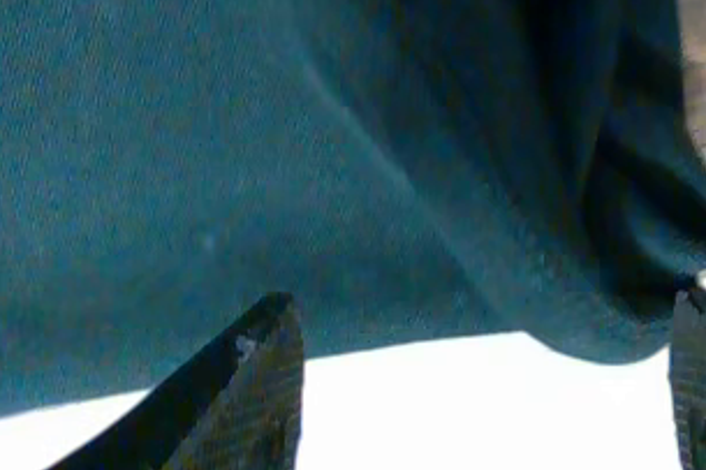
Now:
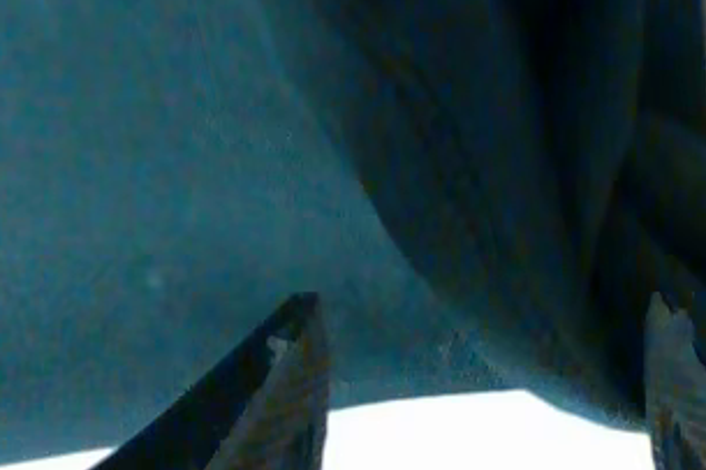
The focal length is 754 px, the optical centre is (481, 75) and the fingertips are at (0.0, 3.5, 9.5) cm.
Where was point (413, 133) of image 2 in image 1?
[437, 103]
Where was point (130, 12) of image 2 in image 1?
[185, 14]
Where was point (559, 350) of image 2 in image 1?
[561, 297]
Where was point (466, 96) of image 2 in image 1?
[476, 78]
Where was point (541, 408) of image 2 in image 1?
[540, 349]
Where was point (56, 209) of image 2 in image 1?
[125, 183]
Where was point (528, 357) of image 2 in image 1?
[533, 305]
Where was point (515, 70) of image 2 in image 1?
[516, 55]
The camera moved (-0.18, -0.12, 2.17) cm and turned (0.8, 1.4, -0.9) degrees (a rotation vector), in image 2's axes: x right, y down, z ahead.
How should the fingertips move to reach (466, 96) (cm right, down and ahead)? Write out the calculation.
Same point in image 1: (476, 78)
Lens distortion: small, but the point shifts too little to triangulate reliably
Depth ≈ 11.6 cm
Right of the camera = (x - centre x) × depth / focal length = (466 - 481) × 11.6 / 754 = -0.2 cm
Down from the camera = (y - centre y) × depth / focal length = (96 - 75) × 11.6 / 754 = 0.3 cm
Offset = (right, down, depth) - fingertips = (-0.2, 0.3, 11.6) - (0.0, 3.5, 9.5) = (-0.2, -3.2, 2.1) cm
Between the fingers? no
